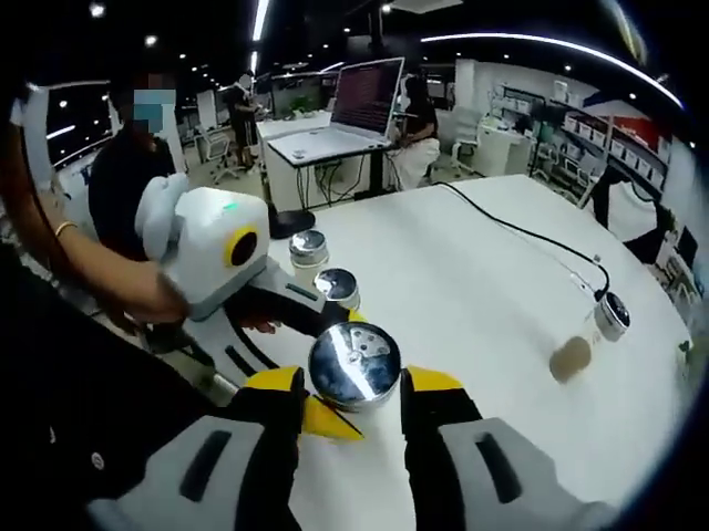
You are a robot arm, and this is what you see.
Prompt: Please report how much more distance separates the camera from the spot at pixel (288,69) than from the spot at pixel (537,210). Answer in centimetres. Say it as you would aloud.
Response: Two hundred seventy-eight centimetres

Prompt: The spot at pixel (279,173) and the spot at pixel (537,210): distance (centimetres)? Say it as you would aloud.
Response: One hundred eighty-seven centimetres

Prompt: Does the spot at pixel (186,308) lie beyond 6 centimetres of the camera? Write 1 for yes and 0 for no.
Response: 1

Prompt: In this picture, how far from the camera is the spot at pixel (513,412) (centimetres)? Say it as you would aloud.
Response: Seventeen centimetres

Prompt: Check if the spot at pixel (279,173) is closer to camera than the spot at pixel (232,226). Write 1 for yes and 0 for no.
Response: 0

